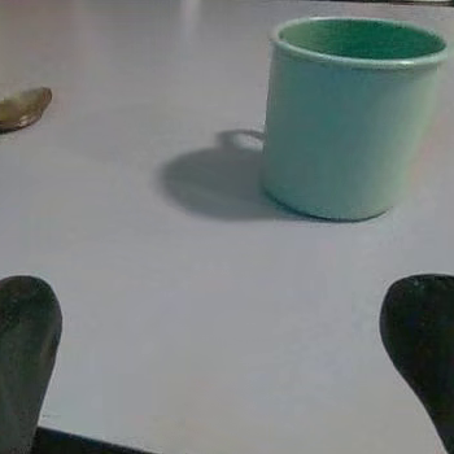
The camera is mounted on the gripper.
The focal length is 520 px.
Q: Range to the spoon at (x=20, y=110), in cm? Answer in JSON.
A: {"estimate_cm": 36.8}
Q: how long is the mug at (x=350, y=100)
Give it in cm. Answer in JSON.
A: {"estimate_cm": 10.7}
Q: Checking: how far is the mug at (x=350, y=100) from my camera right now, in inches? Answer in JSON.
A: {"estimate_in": 8.9}
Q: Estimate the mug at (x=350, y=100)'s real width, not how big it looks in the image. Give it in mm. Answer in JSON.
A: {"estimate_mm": 75}
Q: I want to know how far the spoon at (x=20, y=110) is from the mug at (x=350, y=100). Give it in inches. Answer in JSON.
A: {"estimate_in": 9.4}
